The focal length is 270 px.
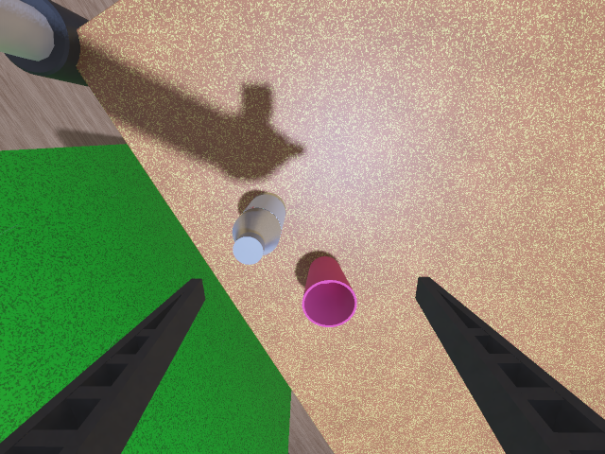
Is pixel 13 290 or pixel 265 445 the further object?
pixel 265 445

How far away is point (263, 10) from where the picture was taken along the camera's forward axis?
0.33 metres

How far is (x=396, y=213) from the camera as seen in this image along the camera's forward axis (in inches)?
16.32

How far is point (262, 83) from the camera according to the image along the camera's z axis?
360 millimetres

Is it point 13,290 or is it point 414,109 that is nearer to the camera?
point 414,109

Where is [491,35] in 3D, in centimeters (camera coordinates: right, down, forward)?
(23.4, -23.8, 34.0)

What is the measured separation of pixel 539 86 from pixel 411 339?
16.58 inches

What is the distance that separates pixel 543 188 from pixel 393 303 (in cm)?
27.8

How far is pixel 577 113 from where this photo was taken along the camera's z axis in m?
0.37

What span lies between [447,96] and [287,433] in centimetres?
128.9

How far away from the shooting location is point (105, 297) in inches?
25.03

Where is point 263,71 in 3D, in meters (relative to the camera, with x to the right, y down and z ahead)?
(-0.051, -0.202, 0.355)

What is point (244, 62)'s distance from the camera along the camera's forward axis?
13.87 inches

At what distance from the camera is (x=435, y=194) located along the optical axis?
405mm

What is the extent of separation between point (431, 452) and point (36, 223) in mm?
957

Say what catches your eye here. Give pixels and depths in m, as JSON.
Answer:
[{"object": "cup", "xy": [329, 295], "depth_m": 0.422}, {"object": "bottle", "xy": [258, 228], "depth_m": 0.288}]

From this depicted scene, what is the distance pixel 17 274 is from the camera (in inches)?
19.56

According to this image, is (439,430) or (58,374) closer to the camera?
(58,374)
